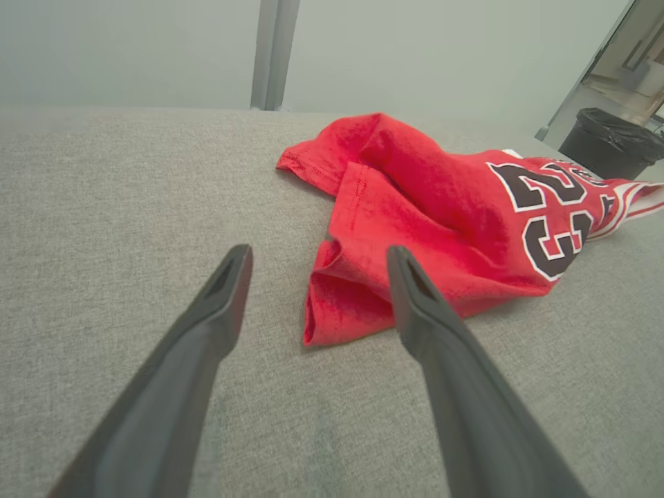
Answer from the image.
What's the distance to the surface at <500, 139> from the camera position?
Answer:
517 mm from the camera.
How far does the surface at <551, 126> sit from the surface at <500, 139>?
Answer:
That's roughly 928 mm.
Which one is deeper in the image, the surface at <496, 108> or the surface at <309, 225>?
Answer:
The surface at <496, 108>, it's more distant.
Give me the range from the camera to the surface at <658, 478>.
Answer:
Roughly 198 mm.
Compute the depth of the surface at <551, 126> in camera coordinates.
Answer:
The surface at <551, 126> sits about 1228 mm away.
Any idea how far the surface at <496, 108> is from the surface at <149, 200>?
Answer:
Estimated: 1082 mm.
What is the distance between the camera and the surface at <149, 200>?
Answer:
I'd estimate 218 mm.
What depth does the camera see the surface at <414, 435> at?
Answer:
That's 166 mm.
